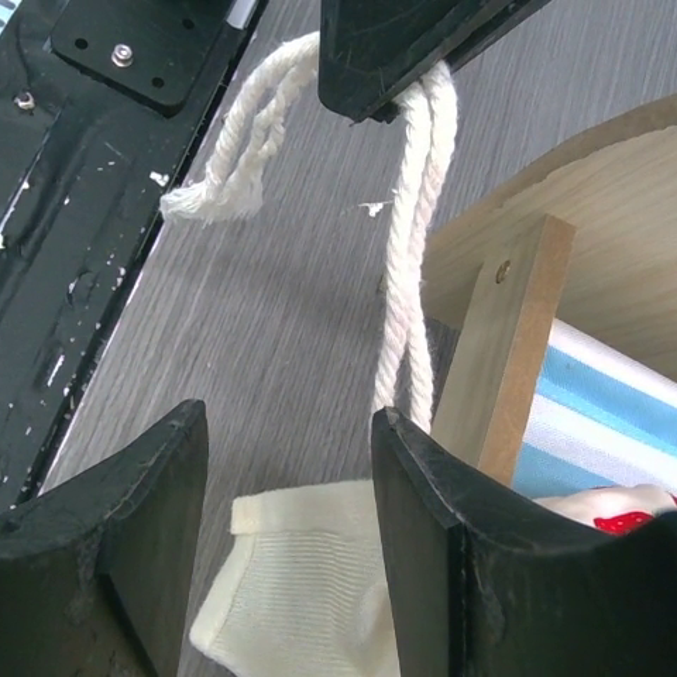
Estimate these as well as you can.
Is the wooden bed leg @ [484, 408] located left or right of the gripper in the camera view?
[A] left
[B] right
[B]

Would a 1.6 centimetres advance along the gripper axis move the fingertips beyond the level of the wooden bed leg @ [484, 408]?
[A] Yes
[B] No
[B]

